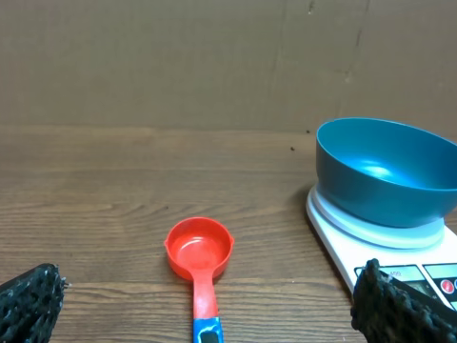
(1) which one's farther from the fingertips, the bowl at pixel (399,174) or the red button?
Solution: bowl
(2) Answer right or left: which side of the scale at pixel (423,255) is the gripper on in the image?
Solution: left
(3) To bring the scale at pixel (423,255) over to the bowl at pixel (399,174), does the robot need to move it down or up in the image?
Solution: up
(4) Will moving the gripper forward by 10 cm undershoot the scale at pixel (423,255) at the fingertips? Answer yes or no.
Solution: yes
